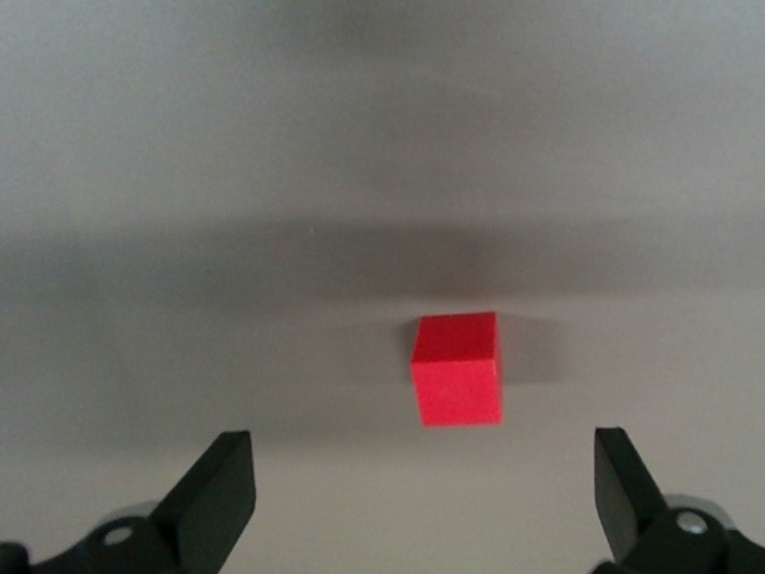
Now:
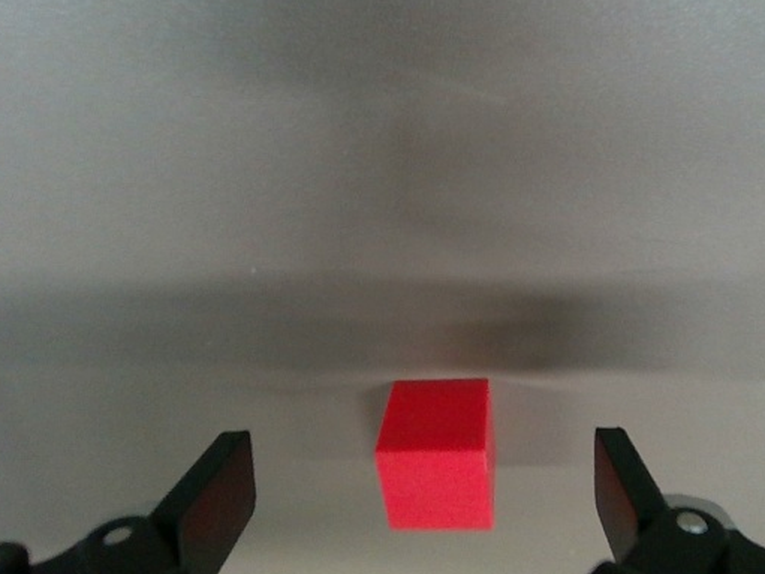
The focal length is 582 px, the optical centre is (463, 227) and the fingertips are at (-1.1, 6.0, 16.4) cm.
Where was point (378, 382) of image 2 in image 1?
[408, 318]
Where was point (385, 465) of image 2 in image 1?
[418, 379]
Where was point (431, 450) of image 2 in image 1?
[454, 363]
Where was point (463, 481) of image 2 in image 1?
[479, 391]
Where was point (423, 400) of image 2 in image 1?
[446, 328]
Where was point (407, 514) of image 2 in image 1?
[436, 415]
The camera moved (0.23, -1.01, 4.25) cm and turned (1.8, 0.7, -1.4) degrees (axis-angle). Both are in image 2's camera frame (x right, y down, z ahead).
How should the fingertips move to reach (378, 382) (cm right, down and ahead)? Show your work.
In image 1: (408, 318)
Lens distortion: small
Without the rotation = (408, 318) rotated by (-1.8, -0.7, 1.4) degrees = (398, 335)
Parallax in y = 335 − 382 = -47 px
Pixels from centre = 335 − 227 = 108 px
Depth = (focal length × move down − pixels from centre × move ahead) / parallax = (582 × (-1.01) − 108 × 4.25) / (-47) = (-587.82 − 459) / (-47) = -1046.82 / (-47) = 22.3 cm
Right of the camera = (x − centre x) × depth / focal length = (378 − 463) × 22.3 / 582 = -3.3 cm
Down from the camera = (y − centre y) × depth / focal length = (382 − 227) × 22.3 / 582 = 5.9 cm
Offset = (right, down, depth) − fingertips = (-3.3, 5.9, 22.3) − (-1.1, 6.0, 16.4) = (-2.2, -0.1, 5.9) cm
Is that point where the fingertips would close? no
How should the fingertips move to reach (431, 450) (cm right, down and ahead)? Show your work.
In image 1: (454, 363)
Lens distortion: small
Without the rotation = (454, 363) rotated by (-1.8, -0.7, 1.4) degrees = (443, 382)
Parallax in y = 382 − 450 = -68 px
Pixels from centre = 382 − 227 = 155 px
Depth = (focal length × move down − pixels from centre × move ahead) / parallax = (582 × (-1.01) − 155 × 4.25) / (-68) = (-587.82 − 658.75) / (-68) = -1246.57 / (-68) = 18.3 cm
Right of the camera = (x − centre x) × depth / focal length = (431 − 463) × 18.3 / 582 = -1.0 cm
Down from the camera = (y − centre y) × depth / focal length = (450 − 227) × 18.3 / 582 = 7.0 cm
Offset = (right, down, depth) − fingertips = (-1.0, 7.0, 18.3) − (-1.1, 6.0, 16.4) = (0.1, 1.0, 1.9) cm
Is that point where the fingertips would close? no
